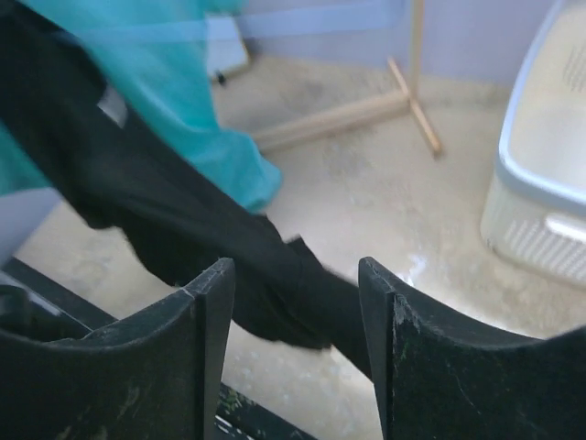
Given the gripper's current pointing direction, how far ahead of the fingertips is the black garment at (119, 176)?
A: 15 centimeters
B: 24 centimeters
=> A
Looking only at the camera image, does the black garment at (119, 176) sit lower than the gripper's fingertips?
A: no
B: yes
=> A
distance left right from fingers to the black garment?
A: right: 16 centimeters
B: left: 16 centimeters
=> B
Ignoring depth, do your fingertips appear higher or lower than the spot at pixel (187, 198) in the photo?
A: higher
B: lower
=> B
